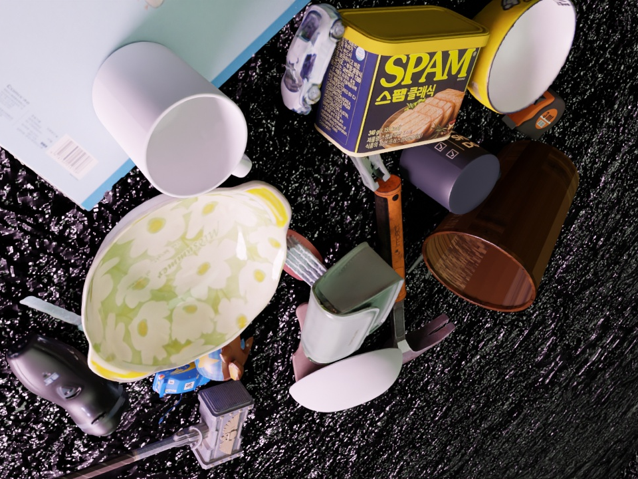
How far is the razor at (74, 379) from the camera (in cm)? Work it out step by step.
Edge pixels: (16, 343), (120, 423)
Real size across the line of sight ≈ 11.6 cm
Apparent size = sqrt((120 - 16)^2 + (423 - 343)^2) = 131 px
Focal length ≈ 610 px
Depth = focal length * real size / apparent size = 610 * 11.6 / 131 = 54.0 cm
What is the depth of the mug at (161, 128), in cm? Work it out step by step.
Edge pixels: (116, 50), (224, 181)
Real size across the line of sight ≈ 11.9 cm
Apparent size = sqrt((224 - 116)^2 + (181 - 50)^2) = 170 px
Depth = focal length * real size / apparent size = 610 * 11.9 / 170 = 42.7 cm
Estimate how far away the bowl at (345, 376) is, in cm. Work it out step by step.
Edge pixels: (290, 394), (402, 355)
Real size across the line of sight ≈ 14.8 cm
Apparent size = sqrt((402 - 290)^2 + (394 - 355)^2) = 119 px
Depth = focal length * real size / apparent size = 610 * 14.8 / 119 = 75.9 cm
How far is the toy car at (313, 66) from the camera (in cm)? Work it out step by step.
Edge pixels: (330, 4), (291, 110)
Real size across the line of sight ≈ 9.1 cm
Apparent size = sqrt((330 - 291)^2 + (110 - 4)^2) = 113 px
Depth = focal length * real size / apparent size = 610 * 9.1 / 113 = 49.1 cm
